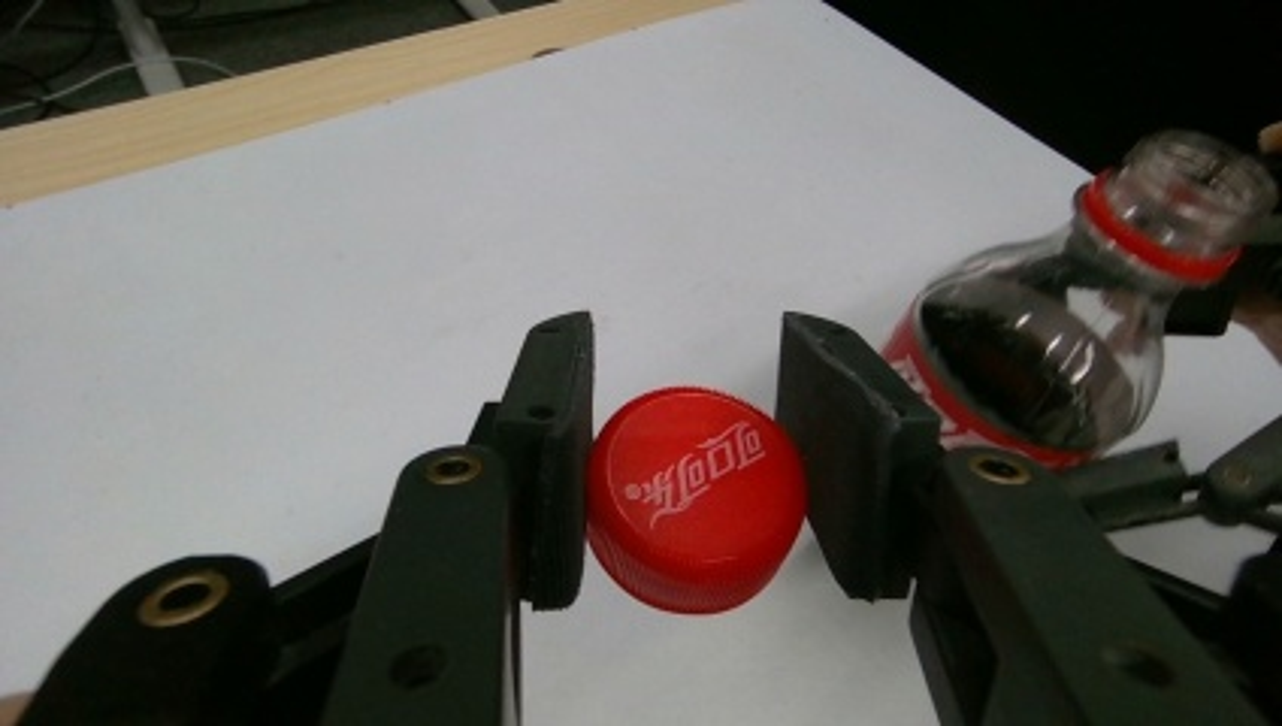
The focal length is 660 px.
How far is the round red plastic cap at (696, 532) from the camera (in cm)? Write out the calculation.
Actual size ≈ 3.2 cm
Endpoints: (696, 388), (696, 612)
Size in pixels = 612 − 388 = 224 px
Distance = focal length × actual size ÷ size in pixels = 660 × 3.2 ÷ 224 = 9.4 cm
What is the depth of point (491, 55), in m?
0.47
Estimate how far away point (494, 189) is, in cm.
37.3
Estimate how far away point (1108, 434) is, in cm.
17.1
